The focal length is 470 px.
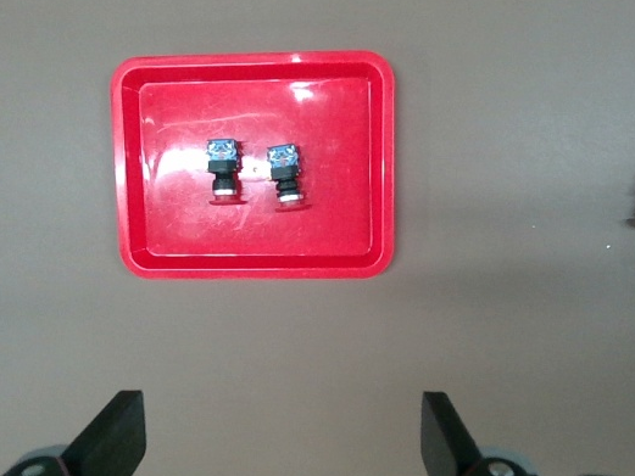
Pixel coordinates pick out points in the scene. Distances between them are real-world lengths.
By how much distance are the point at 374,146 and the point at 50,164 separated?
41.0 centimetres

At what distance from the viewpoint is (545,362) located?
601 mm

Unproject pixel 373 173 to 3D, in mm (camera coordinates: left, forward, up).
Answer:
(-68, 576, 78)

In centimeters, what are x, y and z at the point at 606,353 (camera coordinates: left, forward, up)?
(-36.7, 59.7, -14.7)

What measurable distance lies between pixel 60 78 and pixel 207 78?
0.618 ft

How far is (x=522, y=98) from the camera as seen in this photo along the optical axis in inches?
22.35

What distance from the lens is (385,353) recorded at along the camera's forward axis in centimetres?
60.8

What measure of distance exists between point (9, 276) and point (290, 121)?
0.423 m

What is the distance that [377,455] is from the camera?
623 millimetres

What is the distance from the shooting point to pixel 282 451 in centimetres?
62.7

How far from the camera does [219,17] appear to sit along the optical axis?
570 millimetres

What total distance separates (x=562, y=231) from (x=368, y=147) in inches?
10.27

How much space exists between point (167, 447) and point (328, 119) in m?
0.483

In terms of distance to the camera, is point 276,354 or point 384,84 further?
point 276,354

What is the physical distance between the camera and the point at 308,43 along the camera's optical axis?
1.868ft

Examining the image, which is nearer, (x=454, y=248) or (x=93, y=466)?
(x=93, y=466)

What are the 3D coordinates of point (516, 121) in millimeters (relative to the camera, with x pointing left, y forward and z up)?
(-240, 571, 141)

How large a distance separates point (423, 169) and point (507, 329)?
22.9 cm

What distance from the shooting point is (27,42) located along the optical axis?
580 mm

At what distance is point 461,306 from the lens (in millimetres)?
597

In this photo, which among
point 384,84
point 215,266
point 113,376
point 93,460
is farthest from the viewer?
point 113,376

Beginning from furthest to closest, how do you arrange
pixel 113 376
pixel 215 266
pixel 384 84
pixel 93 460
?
pixel 113 376
pixel 215 266
pixel 384 84
pixel 93 460

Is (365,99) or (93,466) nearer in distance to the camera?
(93,466)
